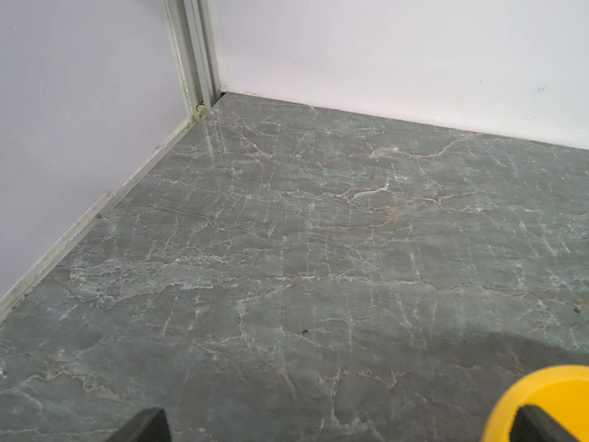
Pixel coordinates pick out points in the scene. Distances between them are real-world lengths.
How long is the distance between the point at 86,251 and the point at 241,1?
0.984 ft

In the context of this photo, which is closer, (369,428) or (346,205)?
(369,428)

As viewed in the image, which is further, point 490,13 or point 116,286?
point 490,13

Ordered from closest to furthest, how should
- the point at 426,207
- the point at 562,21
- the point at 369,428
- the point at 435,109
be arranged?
the point at 369,428 < the point at 426,207 < the point at 562,21 < the point at 435,109

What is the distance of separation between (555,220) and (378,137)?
0.184 m

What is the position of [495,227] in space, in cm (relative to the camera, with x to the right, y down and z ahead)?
(16.7, 0.5, 27.3)

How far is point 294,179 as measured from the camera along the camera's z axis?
326 millimetres

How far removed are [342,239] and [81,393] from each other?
0.597 ft

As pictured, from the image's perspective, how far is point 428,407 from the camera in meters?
0.180

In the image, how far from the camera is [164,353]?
0.695 ft

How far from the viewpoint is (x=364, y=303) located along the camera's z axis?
229 mm

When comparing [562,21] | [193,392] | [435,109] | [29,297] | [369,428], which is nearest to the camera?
[369,428]

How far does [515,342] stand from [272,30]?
1.254ft

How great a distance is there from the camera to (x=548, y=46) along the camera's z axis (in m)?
0.334

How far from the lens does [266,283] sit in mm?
244

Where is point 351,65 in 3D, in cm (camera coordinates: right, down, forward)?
(6.9, -16.9, 40.7)

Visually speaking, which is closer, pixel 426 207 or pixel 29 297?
pixel 29 297

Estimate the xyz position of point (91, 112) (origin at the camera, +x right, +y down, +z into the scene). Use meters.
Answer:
(-0.173, -0.088, 0.327)

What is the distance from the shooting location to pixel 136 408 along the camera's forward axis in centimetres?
19.1

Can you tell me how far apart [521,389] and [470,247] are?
0.501 feet

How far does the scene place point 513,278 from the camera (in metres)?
0.236

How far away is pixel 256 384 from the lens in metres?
0.195

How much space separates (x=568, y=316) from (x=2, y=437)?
0.329 metres
